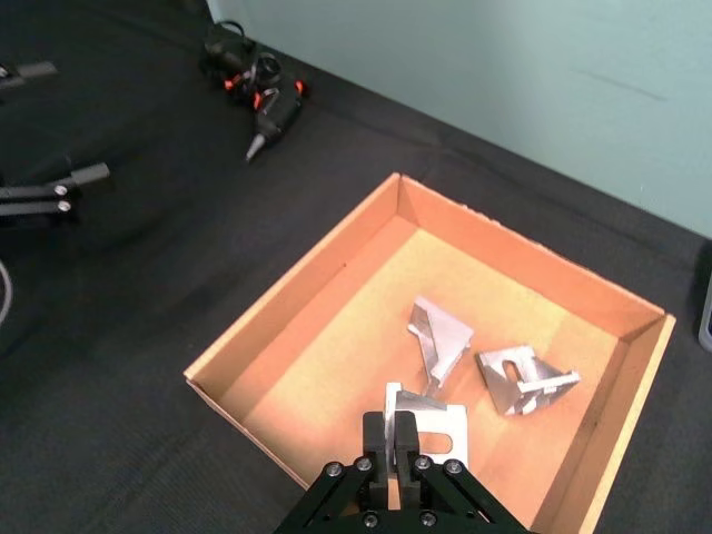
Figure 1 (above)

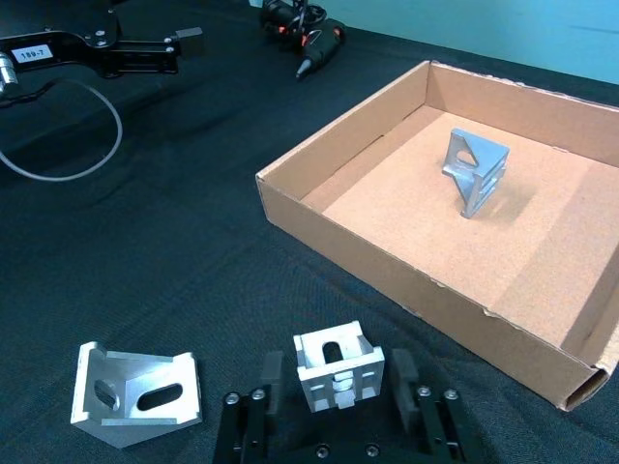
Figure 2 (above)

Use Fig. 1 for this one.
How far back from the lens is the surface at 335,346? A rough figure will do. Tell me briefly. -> The surface at 335,346 is at a depth of 28 cm.
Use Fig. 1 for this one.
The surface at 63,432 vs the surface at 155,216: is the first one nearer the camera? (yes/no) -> Yes
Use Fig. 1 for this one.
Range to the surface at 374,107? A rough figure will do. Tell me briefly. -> The estimated depth of the surface at 374,107 from the camera is 43 cm.
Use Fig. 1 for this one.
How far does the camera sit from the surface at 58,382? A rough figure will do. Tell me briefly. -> The surface at 58,382 appears at a camera distance of 27 cm.
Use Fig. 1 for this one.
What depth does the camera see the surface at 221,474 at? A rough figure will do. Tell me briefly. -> Measured from the camera, the surface at 221,474 is 24 cm away.
